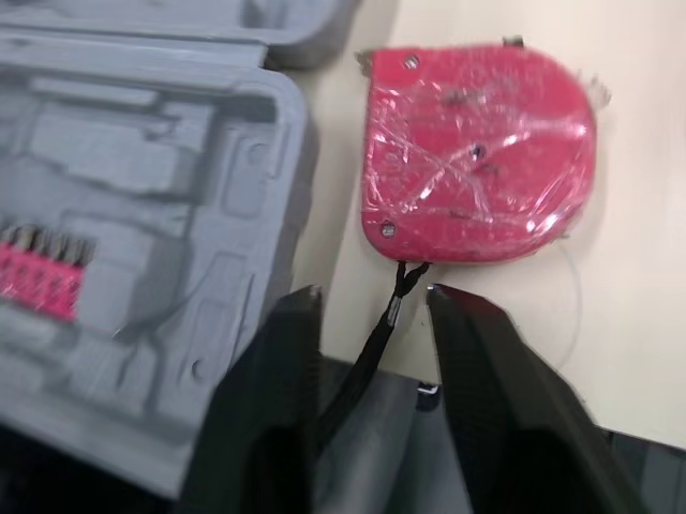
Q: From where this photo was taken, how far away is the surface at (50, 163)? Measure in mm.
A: The distance between the lens and the surface at (50, 163) is 158 mm.
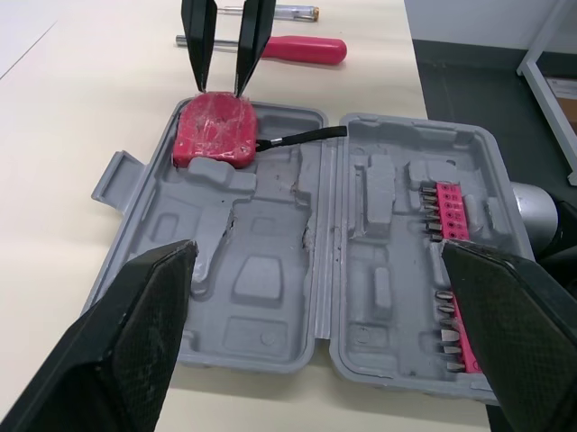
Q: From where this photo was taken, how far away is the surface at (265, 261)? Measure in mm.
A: The distance between the lens and the surface at (265, 261) is 215 mm.
